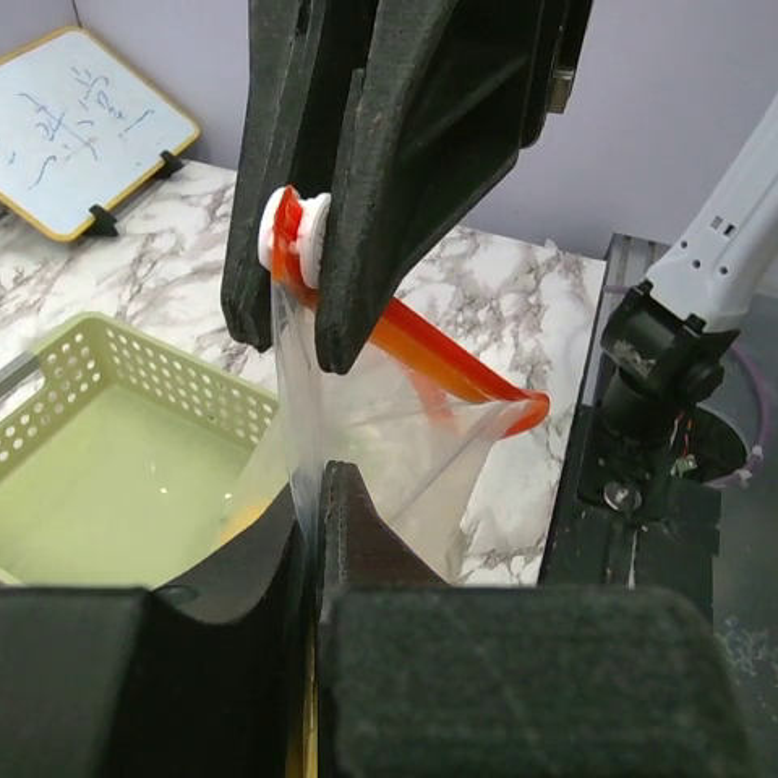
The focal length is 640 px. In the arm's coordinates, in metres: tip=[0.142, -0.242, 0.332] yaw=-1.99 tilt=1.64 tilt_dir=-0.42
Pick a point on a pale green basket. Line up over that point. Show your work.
Pale green basket: at (99, 485)
Going straight down, the gripper lands at: (325, 476)
Error right in the image ~ -0.190 m
Error up in the image ~ 0.218 m
Image right, in the arm's axes = (cos(yaw), sin(yaw)) = (cos(-1.99), sin(-1.99)) = (-0.407, -0.913)
Image up, in the arm's axes = (-sin(yaw), cos(yaw)) = (0.913, -0.407)
Move = error right * image right + error up * image up = -0.190 * (-0.407, -0.913) + 0.218 * (0.913, -0.407) = (0.276, 0.085) m
Goal = tip + move = (0.142, -0.242) + (0.276, 0.085) = (0.418, -0.157) m
Distance to move = sqrt(0.276**2 + 0.085**2) = 0.289 m
Lined up to begin with (within 0.02 m)? 0.289 >= 0.02, so no
